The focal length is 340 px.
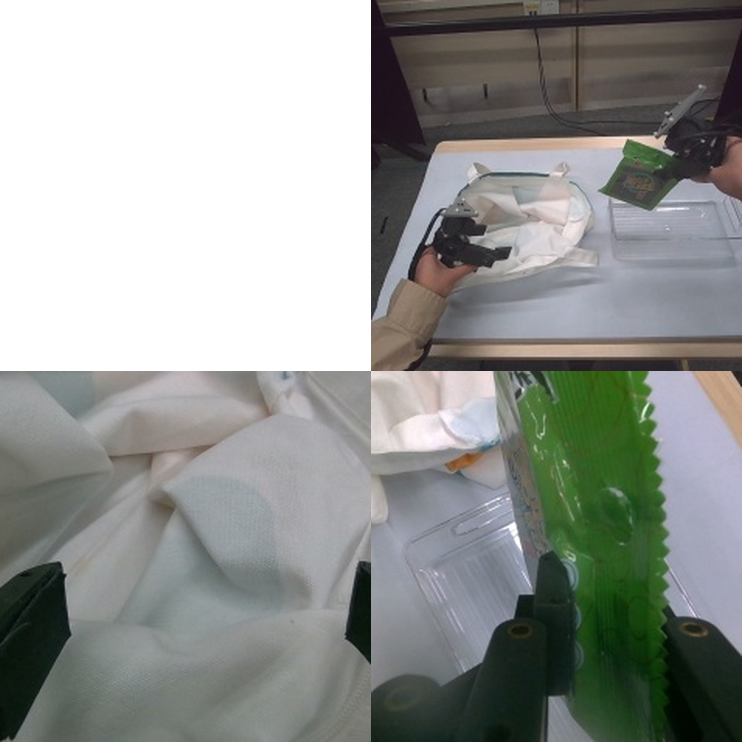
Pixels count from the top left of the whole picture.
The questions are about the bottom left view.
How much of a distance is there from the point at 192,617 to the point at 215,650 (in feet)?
0.10

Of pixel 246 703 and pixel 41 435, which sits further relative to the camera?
pixel 41 435

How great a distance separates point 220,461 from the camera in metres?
0.16

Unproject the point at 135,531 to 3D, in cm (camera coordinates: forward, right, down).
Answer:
(18.5, -2.8, -1.4)

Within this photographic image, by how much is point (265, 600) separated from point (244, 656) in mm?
31

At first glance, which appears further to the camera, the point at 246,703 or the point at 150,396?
the point at 150,396

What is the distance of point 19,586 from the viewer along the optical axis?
0.262 feet

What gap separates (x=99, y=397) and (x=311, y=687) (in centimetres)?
17.9

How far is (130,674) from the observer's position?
107mm

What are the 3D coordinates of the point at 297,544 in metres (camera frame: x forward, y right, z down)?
(0.134, 0.044, -0.005)

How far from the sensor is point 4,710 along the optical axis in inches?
2.51

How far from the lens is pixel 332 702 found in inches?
4.62

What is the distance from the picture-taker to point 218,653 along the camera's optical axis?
11.2 centimetres

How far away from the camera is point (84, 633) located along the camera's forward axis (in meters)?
0.12

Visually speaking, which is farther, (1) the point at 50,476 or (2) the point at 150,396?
(2) the point at 150,396

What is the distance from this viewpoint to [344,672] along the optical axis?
0.396ft

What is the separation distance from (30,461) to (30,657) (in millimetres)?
98
